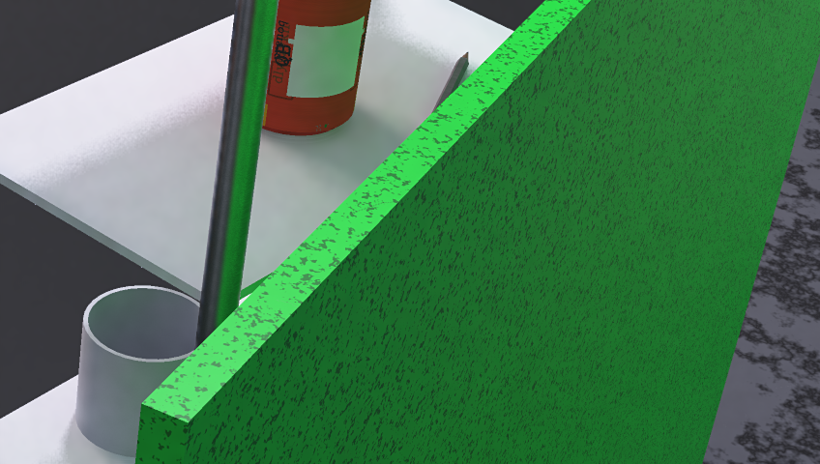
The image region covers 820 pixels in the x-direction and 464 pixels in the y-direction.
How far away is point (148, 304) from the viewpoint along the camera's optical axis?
1444mm

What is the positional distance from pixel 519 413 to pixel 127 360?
0.253 meters

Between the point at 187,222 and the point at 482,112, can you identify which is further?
the point at 187,222

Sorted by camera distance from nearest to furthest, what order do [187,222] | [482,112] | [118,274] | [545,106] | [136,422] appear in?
[482,112]
[545,106]
[187,222]
[136,422]
[118,274]

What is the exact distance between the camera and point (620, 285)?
153.0cm

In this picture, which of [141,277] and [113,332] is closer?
[113,332]

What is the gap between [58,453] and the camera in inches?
55.22

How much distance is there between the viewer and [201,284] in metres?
1.167

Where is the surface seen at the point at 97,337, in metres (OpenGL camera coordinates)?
(-0.209, -0.071, -1.435)

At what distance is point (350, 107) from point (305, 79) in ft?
0.158

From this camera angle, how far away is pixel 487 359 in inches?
48.06

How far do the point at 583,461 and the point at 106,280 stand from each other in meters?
0.388

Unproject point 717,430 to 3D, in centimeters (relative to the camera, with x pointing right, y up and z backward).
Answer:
(43.4, -28.0, -302.2)

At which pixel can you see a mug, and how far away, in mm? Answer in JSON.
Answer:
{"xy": [122, 376], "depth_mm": 1377}

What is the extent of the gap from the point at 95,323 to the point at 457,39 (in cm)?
31.0

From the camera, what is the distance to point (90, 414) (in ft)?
4.618

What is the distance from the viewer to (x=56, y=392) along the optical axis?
1456mm

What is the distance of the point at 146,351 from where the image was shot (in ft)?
4.808
